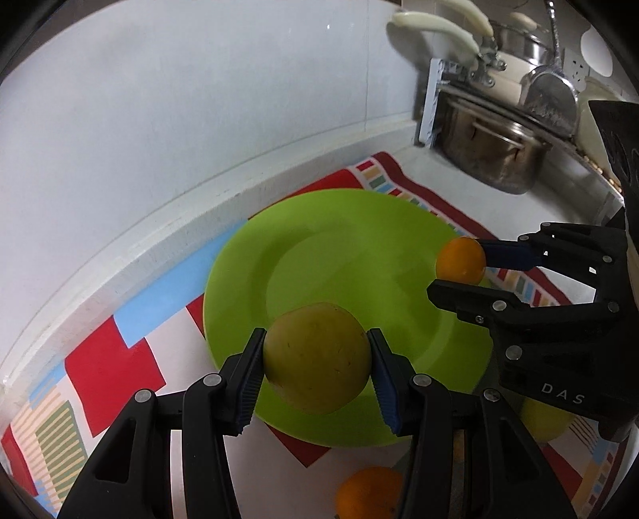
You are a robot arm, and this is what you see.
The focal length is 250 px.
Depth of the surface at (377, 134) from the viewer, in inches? Close to 11.3 inches.
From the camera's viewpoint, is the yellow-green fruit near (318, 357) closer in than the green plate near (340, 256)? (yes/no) yes
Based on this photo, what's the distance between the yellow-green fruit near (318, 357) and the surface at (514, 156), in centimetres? Estimated: 37.0 centimetres.
